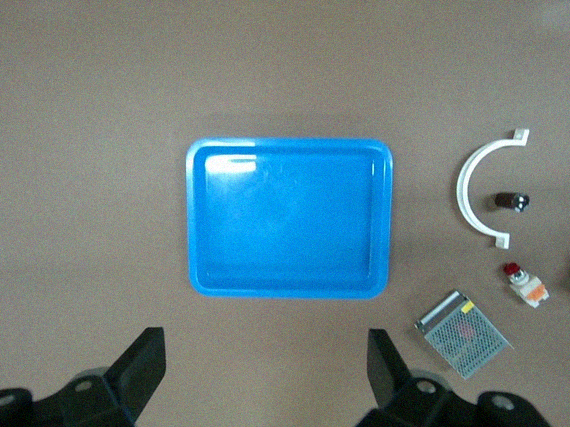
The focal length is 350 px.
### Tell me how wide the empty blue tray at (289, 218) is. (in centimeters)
33.8 cm.

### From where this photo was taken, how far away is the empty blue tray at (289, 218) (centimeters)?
59.7 cm.

